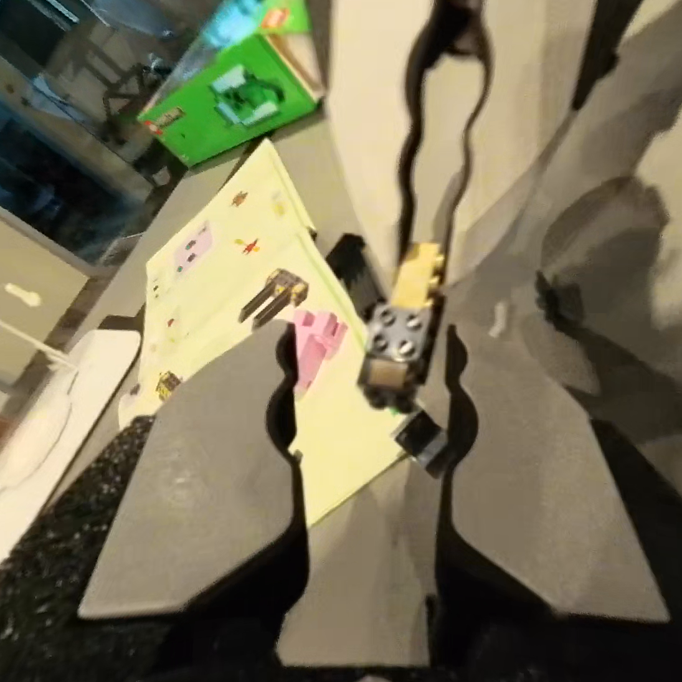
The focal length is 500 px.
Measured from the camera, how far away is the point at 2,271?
3.363 metres

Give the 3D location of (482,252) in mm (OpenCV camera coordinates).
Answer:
(42, -26, 146)

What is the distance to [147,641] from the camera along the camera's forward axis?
5.9 centimetres

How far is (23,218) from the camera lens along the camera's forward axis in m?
3.521

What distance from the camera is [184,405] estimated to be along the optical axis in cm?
9.7

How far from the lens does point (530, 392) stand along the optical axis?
0.097 metres

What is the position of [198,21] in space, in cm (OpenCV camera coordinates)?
(-91.0, -206.7, 341.0)

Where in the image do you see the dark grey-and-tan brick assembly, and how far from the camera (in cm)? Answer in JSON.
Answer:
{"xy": [401, 332], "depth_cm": 14.2}

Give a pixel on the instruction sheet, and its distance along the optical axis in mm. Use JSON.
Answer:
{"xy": [223, 274], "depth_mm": 394}

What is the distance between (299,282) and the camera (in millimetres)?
289

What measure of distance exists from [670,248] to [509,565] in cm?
14.8

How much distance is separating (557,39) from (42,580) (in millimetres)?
151

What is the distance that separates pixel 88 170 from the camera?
369.6 cm

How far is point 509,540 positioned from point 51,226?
165.29 inches

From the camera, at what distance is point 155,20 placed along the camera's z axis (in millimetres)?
3509
